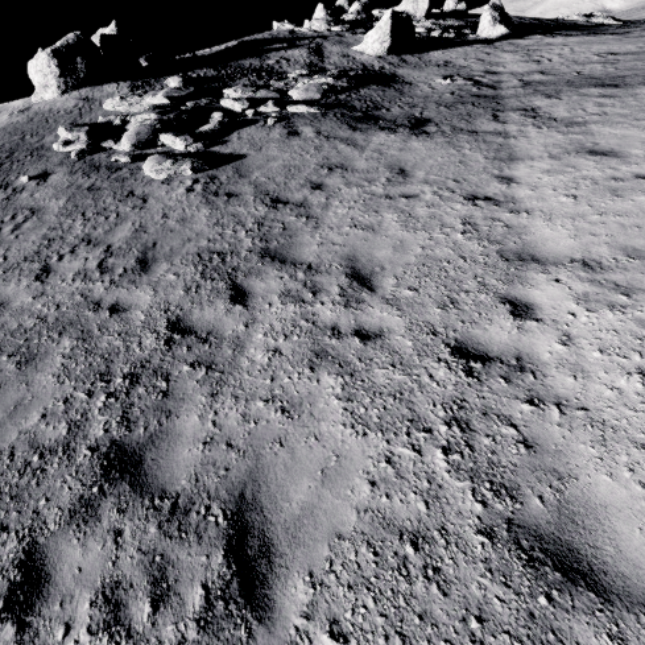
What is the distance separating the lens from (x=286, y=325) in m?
6.10

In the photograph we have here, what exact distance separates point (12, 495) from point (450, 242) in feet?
21.5

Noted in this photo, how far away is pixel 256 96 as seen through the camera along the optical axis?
624 inches

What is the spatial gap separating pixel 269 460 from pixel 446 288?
3.36 m

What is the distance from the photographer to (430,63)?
19.0 metres

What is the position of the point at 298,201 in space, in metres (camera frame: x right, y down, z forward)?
(-0.52, -2.71, 9.18)

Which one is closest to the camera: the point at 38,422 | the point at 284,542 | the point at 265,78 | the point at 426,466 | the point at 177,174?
the point at 284,542

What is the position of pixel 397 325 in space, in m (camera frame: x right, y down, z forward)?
(1.01, 0.02, 5.61)

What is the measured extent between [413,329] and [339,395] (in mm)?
1361

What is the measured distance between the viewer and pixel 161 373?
573 centimetres

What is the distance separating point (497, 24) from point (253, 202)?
82.5 ft

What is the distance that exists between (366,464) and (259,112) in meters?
13.9

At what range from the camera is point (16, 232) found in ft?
31.7

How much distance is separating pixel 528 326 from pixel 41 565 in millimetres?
5555

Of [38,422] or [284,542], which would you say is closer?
[284,542]

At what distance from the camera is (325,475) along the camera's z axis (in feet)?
13.8

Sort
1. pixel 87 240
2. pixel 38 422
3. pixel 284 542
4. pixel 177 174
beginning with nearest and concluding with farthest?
pixel 284 542
pixel 38 422
pixel 87 240
pixel 177 174

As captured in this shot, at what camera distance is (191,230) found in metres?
8.73

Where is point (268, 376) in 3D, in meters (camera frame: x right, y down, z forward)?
(-0.67, 0.66, 5.39)

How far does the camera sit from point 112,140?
13.3 meters

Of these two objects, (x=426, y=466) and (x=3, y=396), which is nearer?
(x=426, y=466)

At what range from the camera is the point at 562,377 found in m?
4.44
